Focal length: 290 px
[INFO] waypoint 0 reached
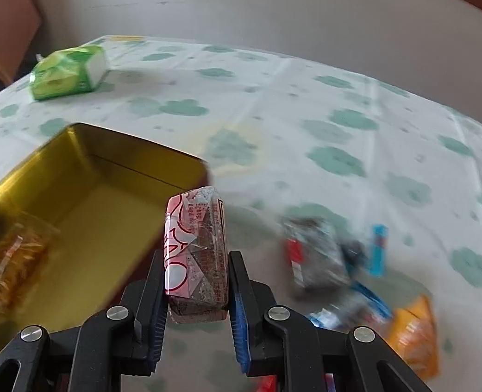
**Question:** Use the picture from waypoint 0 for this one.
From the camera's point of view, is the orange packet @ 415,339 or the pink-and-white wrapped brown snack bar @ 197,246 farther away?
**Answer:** orange packet

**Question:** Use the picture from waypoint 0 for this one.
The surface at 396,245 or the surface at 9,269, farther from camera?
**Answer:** surface at 396,245

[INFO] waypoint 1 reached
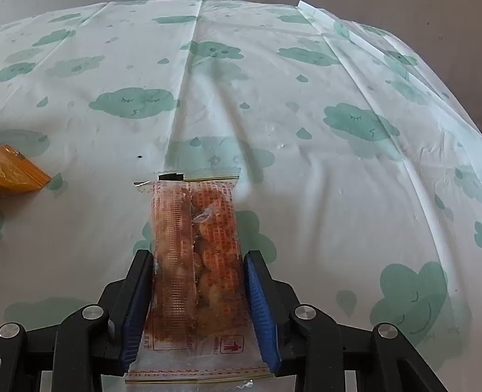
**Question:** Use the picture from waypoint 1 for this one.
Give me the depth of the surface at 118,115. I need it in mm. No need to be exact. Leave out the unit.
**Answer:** 190

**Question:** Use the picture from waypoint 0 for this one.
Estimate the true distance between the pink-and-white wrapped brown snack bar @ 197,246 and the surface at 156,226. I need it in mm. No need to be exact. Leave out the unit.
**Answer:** 150

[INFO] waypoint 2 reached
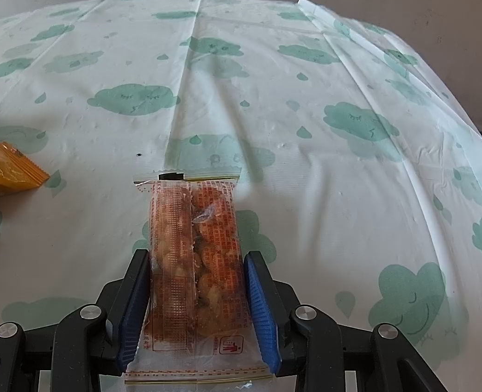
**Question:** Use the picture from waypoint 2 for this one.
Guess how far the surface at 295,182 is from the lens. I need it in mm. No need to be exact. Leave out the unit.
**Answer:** 168

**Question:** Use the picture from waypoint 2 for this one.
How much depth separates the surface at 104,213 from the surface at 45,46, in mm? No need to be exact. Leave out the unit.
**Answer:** 119

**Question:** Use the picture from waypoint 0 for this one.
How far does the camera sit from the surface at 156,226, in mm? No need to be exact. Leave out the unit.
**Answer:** 241

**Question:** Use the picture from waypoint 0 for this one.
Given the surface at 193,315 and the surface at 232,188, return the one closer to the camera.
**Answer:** surface at 193,315

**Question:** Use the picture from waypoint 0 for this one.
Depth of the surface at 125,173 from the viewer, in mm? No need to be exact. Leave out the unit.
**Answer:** 281

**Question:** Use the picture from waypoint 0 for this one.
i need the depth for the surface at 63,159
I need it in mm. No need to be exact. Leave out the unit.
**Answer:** 265

